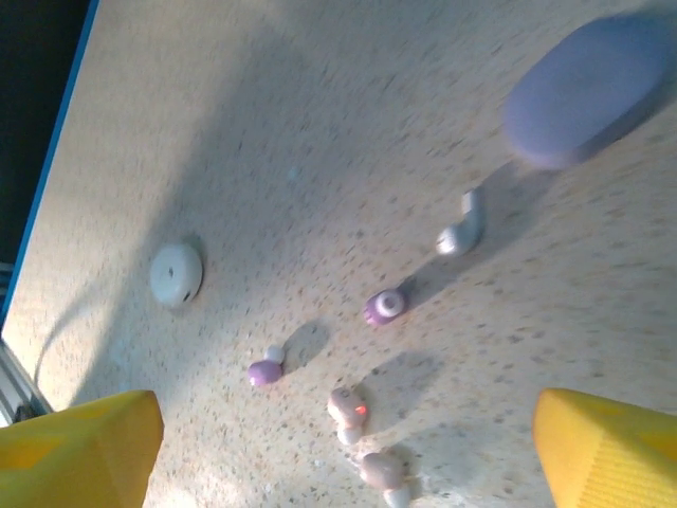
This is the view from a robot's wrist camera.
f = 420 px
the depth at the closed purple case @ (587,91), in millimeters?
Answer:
150 millimeters
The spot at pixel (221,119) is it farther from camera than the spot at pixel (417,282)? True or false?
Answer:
True
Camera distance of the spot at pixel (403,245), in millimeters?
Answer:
215 millimeters
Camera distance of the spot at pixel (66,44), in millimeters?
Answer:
592 millimeters
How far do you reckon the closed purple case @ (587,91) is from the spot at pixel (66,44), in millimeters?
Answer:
703 millimeters
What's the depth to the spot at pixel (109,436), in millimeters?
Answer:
76 millimeters
